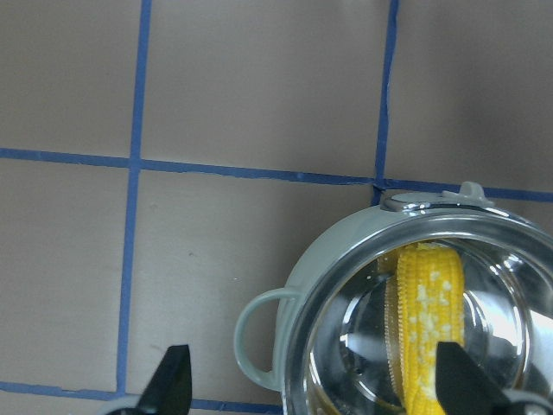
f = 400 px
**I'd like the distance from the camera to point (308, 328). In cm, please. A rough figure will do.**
It's 28 cm away.

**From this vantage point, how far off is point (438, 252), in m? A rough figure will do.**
0.31 m.

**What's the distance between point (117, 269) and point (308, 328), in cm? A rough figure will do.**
That's roughly 23 cm.

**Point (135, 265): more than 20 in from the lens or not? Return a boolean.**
false

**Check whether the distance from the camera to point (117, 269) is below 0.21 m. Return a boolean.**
false

